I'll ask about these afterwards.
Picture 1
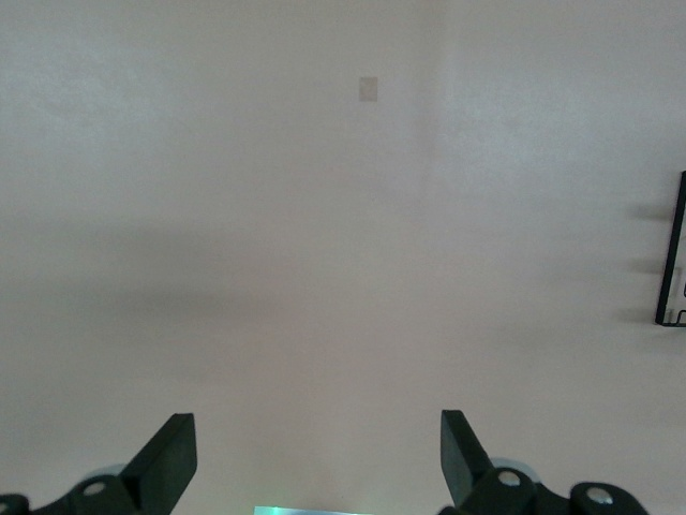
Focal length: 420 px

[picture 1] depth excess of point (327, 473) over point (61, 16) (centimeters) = 14.4
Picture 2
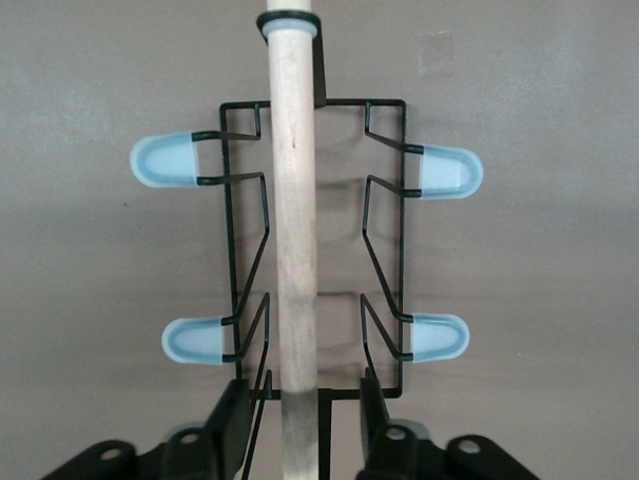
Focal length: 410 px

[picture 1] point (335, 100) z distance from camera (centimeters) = 53.1
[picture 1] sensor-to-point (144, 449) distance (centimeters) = 12.3
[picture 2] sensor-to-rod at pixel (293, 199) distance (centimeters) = 13.2
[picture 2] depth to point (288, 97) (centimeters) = 12.7
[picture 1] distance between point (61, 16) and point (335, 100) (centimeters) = 34.3
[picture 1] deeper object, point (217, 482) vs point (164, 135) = point (217, 482)
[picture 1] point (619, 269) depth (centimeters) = 59.6
